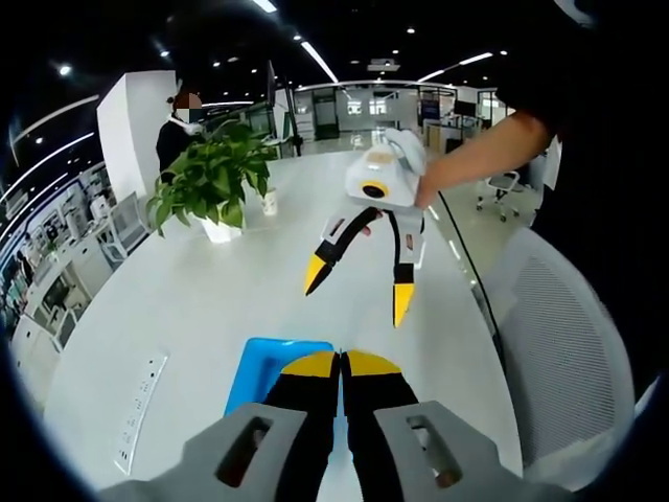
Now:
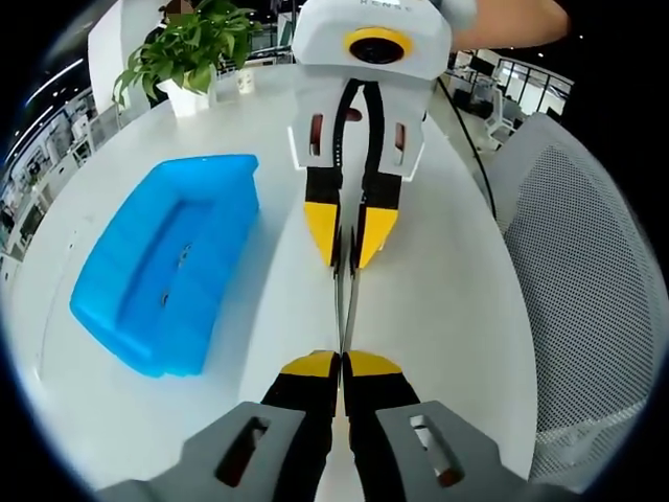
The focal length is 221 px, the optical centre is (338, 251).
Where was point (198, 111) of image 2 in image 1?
[232, 238]
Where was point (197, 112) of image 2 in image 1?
[231, 239]
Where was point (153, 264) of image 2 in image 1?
hidden
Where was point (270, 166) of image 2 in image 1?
[328, 324]
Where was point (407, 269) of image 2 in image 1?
[428, 388]
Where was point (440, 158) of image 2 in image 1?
[447, 282]
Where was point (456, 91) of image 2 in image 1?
[447, 141]
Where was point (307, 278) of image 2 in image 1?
hidden
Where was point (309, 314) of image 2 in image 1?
hidden
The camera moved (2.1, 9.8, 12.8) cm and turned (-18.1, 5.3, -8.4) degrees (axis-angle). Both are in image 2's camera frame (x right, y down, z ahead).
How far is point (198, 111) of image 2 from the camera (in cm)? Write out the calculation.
Same point in image 1: (232, 238)
Lens distortion: too large to triangulate
Estimated depth ~ 41.2 cm
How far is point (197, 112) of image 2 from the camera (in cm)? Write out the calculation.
Same point in image 1: (231, 239)
Lens distortion: too large to triangulate
Estimated depth ~ 40.9 cm
